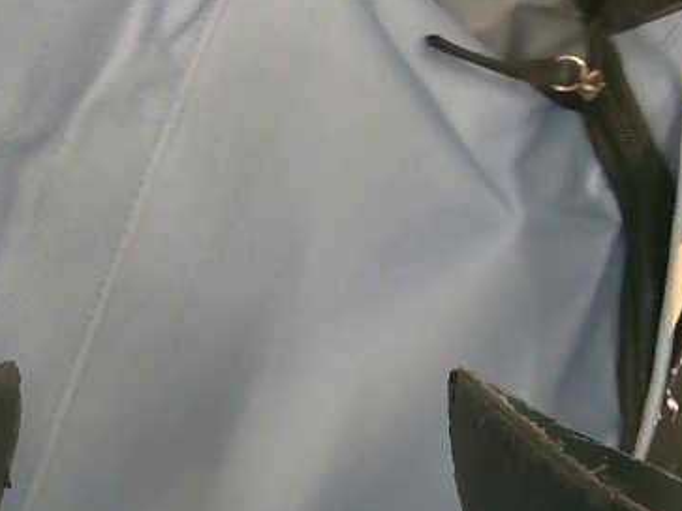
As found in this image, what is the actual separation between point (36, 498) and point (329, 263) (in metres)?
0.109

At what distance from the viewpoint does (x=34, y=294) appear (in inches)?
7.49

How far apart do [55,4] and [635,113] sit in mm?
200

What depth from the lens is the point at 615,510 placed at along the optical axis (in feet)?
0.275

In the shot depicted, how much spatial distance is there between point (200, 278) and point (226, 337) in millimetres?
20

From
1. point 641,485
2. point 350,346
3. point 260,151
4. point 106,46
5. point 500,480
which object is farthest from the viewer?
point 350,346

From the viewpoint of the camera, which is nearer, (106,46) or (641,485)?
(641,485)

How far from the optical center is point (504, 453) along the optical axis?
11.7 centimetres

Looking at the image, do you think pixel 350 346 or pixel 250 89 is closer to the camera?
pixel 250 89

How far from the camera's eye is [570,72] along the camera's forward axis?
26.6 centimetres

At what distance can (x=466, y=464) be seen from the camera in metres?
0.137

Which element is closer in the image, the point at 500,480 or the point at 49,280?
the point at 500,480

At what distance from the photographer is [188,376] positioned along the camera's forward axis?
21.2 cm

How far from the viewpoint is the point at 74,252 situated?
0.636 feet

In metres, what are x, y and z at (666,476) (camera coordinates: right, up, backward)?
(0.042, -0.029, -0.098)

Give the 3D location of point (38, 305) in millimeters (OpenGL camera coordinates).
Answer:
(-82, -13, -191)

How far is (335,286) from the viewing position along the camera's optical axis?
9.13 inches

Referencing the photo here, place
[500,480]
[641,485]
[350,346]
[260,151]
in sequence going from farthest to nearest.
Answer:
1. [350,346]
2. [260,151]
3. [500,480]
4. [641,485]

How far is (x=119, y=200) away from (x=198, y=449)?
0.078 meters

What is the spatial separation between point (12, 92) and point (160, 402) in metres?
0.095

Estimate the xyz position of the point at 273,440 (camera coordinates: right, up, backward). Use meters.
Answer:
(-0.021, -0.057, -0.226)

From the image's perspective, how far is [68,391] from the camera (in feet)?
0.642

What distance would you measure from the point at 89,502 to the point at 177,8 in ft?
0.463
